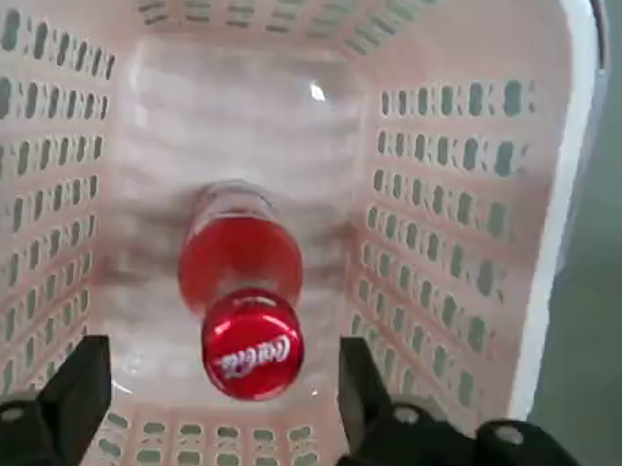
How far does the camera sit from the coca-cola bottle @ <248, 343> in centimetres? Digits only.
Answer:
14.1
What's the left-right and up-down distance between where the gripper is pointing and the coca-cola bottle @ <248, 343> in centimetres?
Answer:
right by 0.7 and up by 1.0
